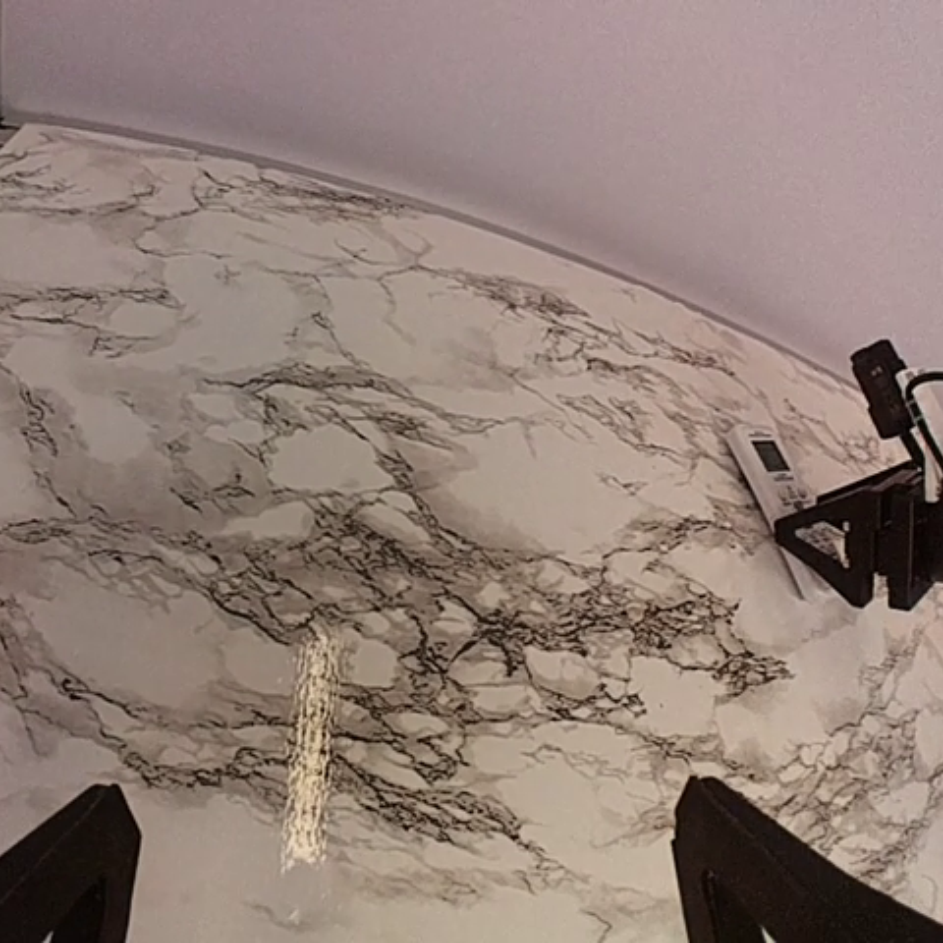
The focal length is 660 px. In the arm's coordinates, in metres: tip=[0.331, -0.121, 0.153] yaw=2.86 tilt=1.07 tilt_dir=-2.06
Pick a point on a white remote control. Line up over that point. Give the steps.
White remote control: at (759, 450)
Going straight down, the gripper lands at: (265, 861)
Offset right in the image ≈ 0.298 m
Offset up in the image ≈ 0.237 m
Image right, in the arm's axes = (cos(yaw), sin(yaw)) = (cos(2.86), sin(2.86)) = (-0.961, 0.278)
Image up, in the arm's axes = (-sin(yaw), cos(yaw)) = (-0.278, -0.961)
Move = offset right × image right + offset up × image up = 0.298 × (-0.961, 0.278) + 0.237 × (-0.278, -0.961) = (-0.352, -0.145) m
Goal = tip + move = (0.331, -0.121) + (-0.352, -0.145) = (-0.021, -0.266) m
Distance to move = √((-0.352)² + (-0.145)²) = 0.381 m
Lined up already (within 0.02 m)? 0.381 ≥ 0.02, so no
